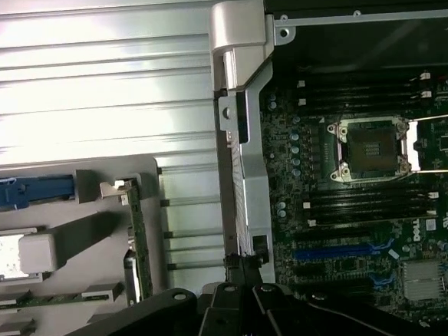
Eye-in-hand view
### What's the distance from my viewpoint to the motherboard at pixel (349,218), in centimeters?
Roughly 35 cm.

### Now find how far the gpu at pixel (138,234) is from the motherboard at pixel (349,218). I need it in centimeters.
Roughly 24 cm in a straight line.

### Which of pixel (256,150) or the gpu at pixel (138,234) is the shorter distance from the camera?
Pixel (256,150) sits closer.

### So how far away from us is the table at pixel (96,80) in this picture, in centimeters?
I'd estimate 37 cm.

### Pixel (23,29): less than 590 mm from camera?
yes

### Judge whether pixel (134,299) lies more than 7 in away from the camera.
yes

